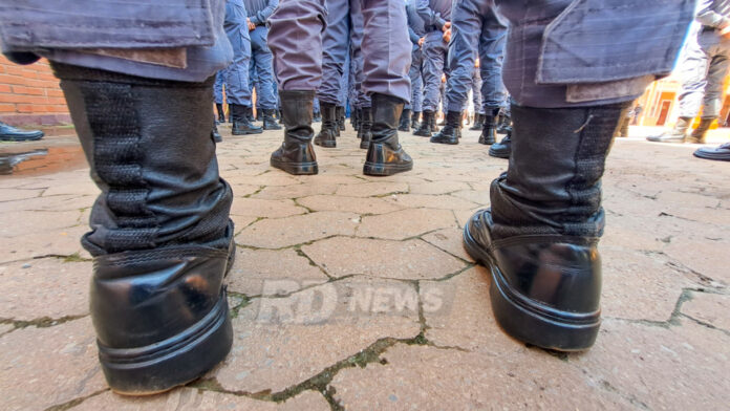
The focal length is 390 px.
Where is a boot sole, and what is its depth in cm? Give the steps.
Location: (533, 311)
Opposite edges: (464, 246), (585, 349)
Span in pixels = √((585 − 464)² + (349 − 246)²) = 159 px
True span ≈ 13.7 cm
Distance from the camera = focal length × true span / span in pixels = 390 × 13.7 / 159 = 33.6 cm
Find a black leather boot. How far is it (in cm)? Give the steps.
Location: (152, 226)
Opposite edges: (136, 79), (171, 387)
Span in pixels = √((171 − 136)² + (387 − 79)²) = 310 px
True span ≈ 22.9 cm
Distance from the camera = focal length × true span / span in pixels = 390 × 22.9 / 310 = 28.8 cm
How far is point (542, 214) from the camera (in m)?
0.355
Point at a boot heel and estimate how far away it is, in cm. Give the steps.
Location: (170, 357)
Opposite edges: (109, 383), (232, 329)
Span in pixels = √((232 − 109)² + (383 − 329)²) = 134 px
True span ≈ 9.8 cm
Distance from the camera = focal length × true span / span in pixels = 390 × 9.8 / 134 = 28.5 cm
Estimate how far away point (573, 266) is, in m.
0.334
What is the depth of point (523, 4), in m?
0.326
